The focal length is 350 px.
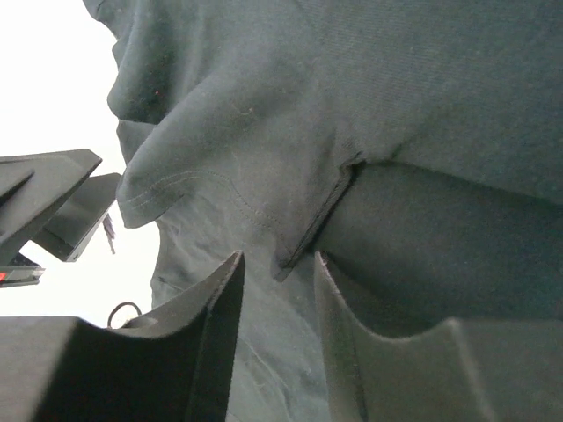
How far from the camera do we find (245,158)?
0.155 metres

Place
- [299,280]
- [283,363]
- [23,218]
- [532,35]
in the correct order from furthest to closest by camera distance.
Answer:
[283,363], [23,218], [299,280], [532,35]

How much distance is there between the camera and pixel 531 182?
7.5 centimetres

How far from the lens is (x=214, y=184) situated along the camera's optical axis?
18.3cm

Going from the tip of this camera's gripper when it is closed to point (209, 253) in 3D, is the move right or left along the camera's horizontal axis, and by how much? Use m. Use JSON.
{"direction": "left", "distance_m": 0.048}

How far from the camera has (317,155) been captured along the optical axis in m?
0.123

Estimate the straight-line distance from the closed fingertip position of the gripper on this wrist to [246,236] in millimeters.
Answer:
36

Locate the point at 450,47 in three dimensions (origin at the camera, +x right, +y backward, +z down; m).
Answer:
(0.039, -0.080, -0.039)

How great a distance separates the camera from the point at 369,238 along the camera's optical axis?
0.122m

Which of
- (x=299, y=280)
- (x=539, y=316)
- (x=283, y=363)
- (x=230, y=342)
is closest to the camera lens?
(x=539, y=316)

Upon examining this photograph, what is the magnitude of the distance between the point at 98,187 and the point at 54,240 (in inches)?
1.98

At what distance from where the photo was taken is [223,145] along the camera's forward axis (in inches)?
6.19

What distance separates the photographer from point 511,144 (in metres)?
0.076

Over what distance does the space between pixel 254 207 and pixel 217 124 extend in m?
0.041

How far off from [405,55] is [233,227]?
0.414ft

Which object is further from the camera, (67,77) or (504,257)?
(67,77)

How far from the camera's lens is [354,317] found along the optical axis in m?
0.079

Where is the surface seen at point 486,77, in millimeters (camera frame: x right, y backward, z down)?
(46, -76, -31)

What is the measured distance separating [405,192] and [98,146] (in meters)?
0.497

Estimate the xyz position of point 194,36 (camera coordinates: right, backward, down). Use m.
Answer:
(-0.039, -0.153, -0.080)

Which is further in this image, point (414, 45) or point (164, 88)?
point (164, 88)

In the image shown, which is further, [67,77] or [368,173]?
[67,77]

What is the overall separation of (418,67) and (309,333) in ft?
0.458

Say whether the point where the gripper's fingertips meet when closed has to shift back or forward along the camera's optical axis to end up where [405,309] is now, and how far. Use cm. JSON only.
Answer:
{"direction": "back", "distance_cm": 2.5}

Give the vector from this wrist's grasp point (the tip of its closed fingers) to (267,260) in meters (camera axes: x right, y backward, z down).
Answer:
(-0.006, -0.026, 0.004)

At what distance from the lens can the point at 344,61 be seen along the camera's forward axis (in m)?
0.100

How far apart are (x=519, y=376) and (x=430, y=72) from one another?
73 millimetres
